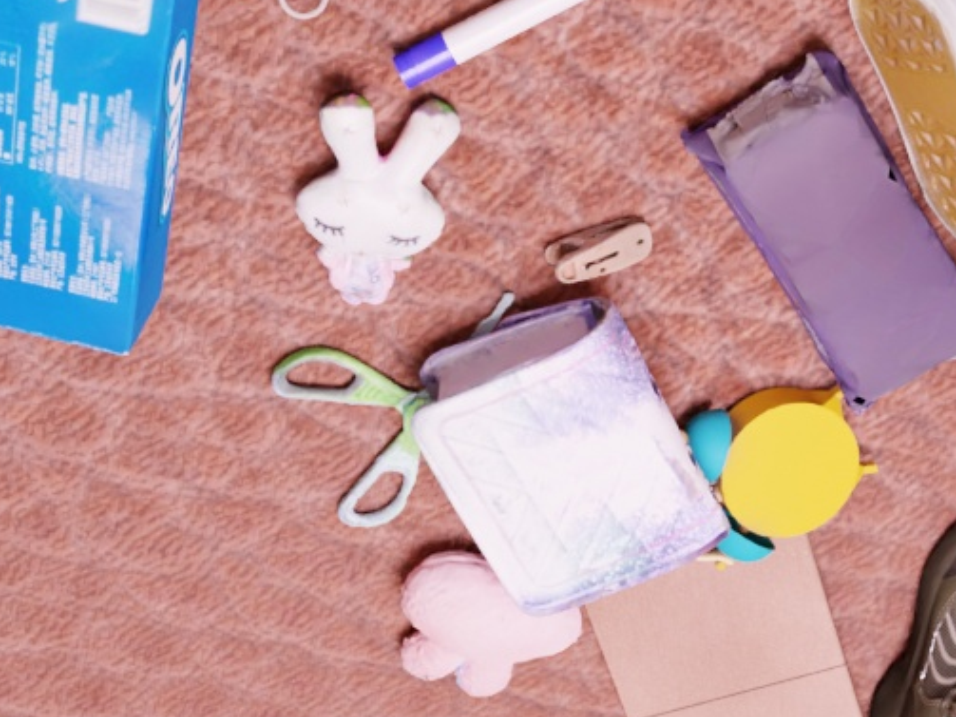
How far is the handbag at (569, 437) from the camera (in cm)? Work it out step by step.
Opposite edges: (493, 326), (626, 589)
Real size ≈ 16.2 cm
Size in pixels = √((626 − 493)² + (589 − 326)²) = 295 px
Focal length ≈ 1740 px
Distance = focal length × real size / size in pixels = 1740 × 16.2 / 295 = 95.6 cm
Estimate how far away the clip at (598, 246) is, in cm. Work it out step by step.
Opposite edges: (546, 263), (651, 230)
Real size ≈ 5.9 cm
Size in pixels = √((651 − 546)² + (263 − 230)²) = 110 px
Distance = focal length × real size / size in pixels = 1740 × 5.9 / 110 = 93.3 cm
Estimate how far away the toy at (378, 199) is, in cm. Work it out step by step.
Opposite edges: (356, 94), (356, 305)
Real size ≈ 10.9 cm
Size in pixels = 305 − 94 = 211 px
Distance = focal length × real size / size in pixels = 1740 × 10.9 / 211 = 89.9 cm
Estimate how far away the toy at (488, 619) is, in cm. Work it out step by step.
Opposite edges: (403, 615), (583, 616)
Real size ≈ 10.6 cm
Size in pixels = √((583 − 403)² + (616 − 615)²) = 180 px
Distance = focal length × real size / size in pixels = 1740 × 10.6 / 180 = 102.5 cm
